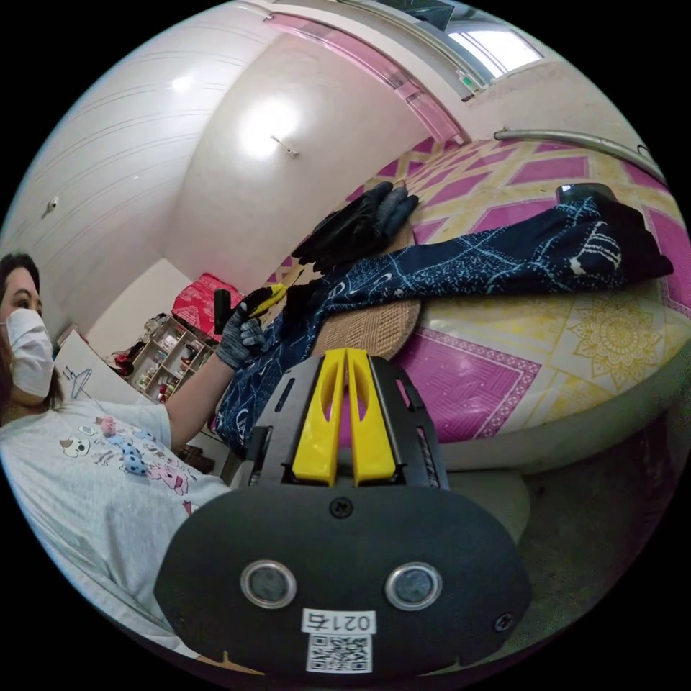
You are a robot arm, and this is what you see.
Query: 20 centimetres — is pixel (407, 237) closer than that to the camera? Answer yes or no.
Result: no
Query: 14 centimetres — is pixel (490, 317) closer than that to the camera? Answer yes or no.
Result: no
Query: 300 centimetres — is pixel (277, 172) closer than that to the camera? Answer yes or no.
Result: yes
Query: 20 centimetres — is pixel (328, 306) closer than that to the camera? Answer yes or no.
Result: no
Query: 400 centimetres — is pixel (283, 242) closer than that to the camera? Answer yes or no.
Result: yes
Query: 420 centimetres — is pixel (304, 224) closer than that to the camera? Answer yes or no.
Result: yes
